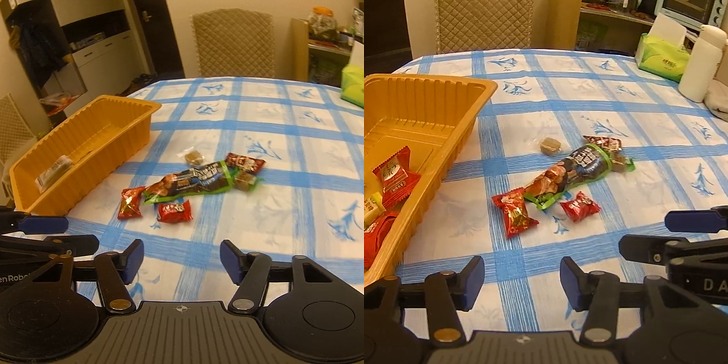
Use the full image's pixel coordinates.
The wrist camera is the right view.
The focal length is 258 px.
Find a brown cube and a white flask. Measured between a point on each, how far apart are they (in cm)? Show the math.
Brown cube: at (549, 145), depth ~ 29.9 cm
White flask: at (703, 63), depth ~ 38.2 cm
Offset across the image ~ 40.8 cm
Depth offset = 38.2 - 29.9 = 8.3 cm
Total distance = sqrt(offset across the image**2 + depth offset**2) = sqrt(40.8**2 + 8.3**2) = 41.6 cm
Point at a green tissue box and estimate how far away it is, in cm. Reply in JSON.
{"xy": [662, 54], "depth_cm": 46.3}
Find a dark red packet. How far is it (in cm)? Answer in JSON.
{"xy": [603, 141], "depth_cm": 30.2}
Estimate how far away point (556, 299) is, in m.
0.202
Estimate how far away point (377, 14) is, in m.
1.915
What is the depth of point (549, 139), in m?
0.307
